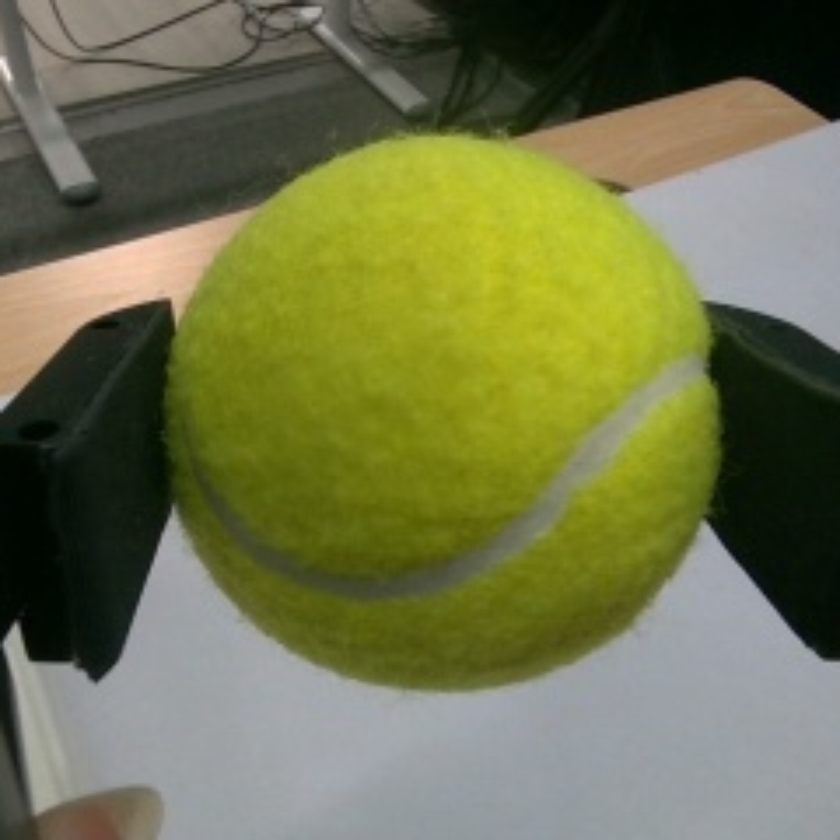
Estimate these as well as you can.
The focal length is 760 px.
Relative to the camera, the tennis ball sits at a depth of 6.1 cm.
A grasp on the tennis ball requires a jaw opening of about 5.4 cm.
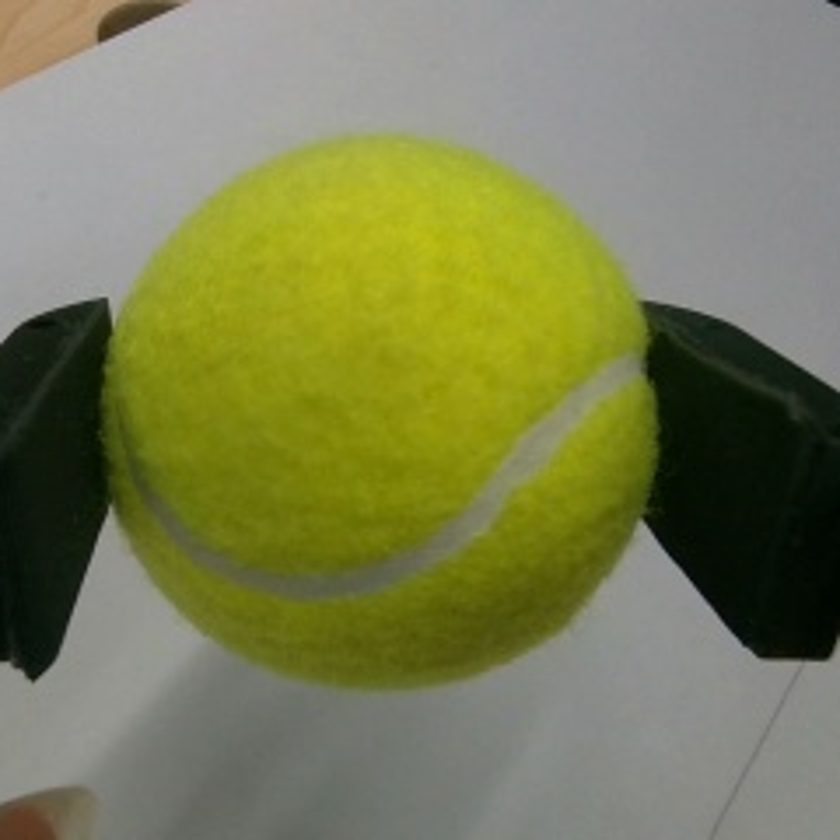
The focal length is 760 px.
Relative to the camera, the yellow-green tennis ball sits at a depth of 6.1 cm.
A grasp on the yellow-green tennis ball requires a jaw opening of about 5.4 cm.
